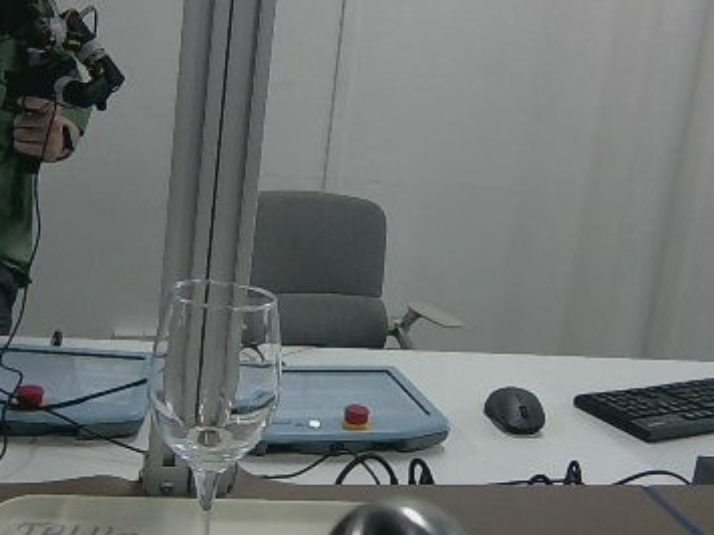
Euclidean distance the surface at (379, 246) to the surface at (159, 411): 185.1 centimeters
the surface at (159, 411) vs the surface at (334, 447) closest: the surface at (159, 411)
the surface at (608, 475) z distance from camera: 111.7 centimeters
